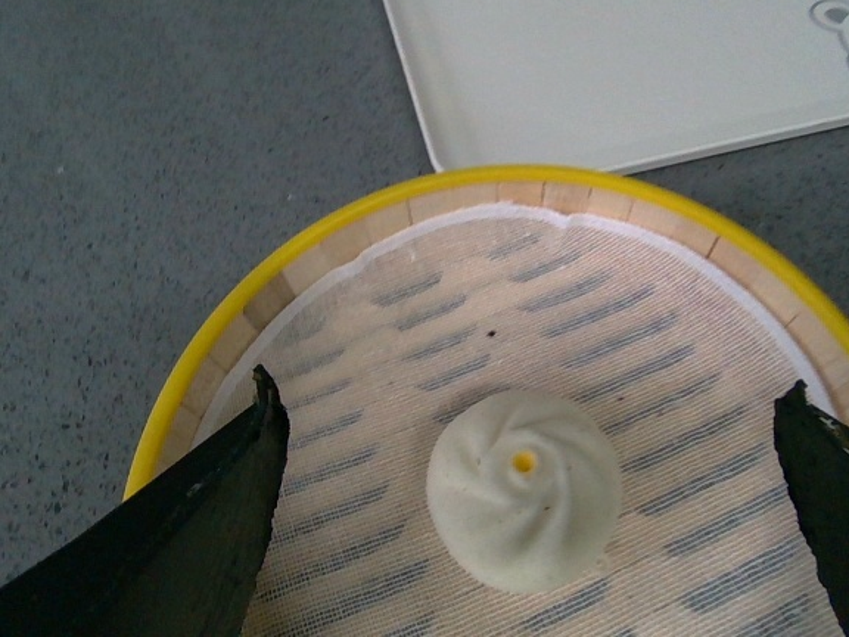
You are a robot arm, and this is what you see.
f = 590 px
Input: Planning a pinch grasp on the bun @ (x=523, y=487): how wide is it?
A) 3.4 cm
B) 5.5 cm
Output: B) 5.5 cm
